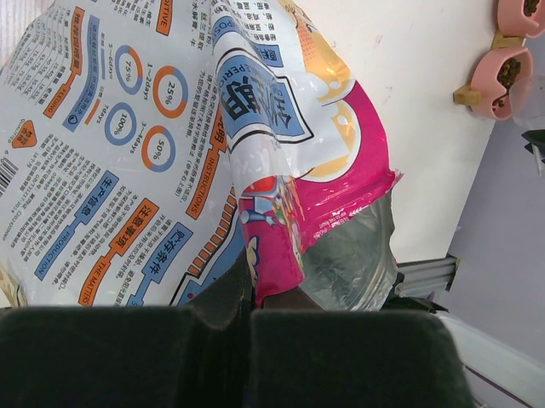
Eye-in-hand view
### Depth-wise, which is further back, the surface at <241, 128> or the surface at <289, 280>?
The surface at <241, 128>.

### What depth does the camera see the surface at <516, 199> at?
71.0 cm.

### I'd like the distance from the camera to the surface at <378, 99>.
52.7 cm.

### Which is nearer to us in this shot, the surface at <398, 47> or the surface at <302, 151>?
The surface at <302, 151>.

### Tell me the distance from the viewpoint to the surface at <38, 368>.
3.0 cm.

